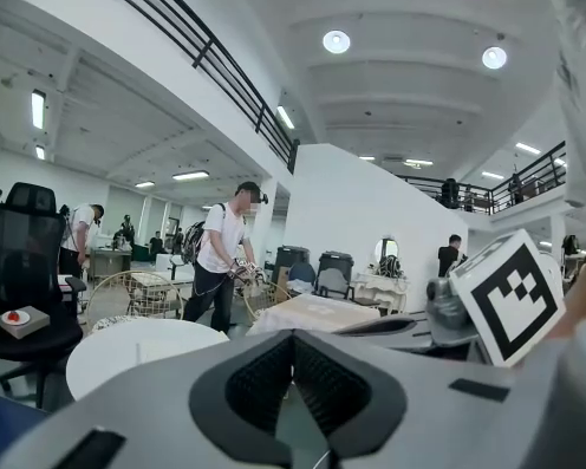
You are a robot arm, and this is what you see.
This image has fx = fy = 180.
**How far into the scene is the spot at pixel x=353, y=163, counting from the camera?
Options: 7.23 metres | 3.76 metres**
3.76 metres

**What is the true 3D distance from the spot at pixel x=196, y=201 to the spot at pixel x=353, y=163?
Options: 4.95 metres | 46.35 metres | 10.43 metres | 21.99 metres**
4.95 metres

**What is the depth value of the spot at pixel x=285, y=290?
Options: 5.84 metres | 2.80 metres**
2.80 metres

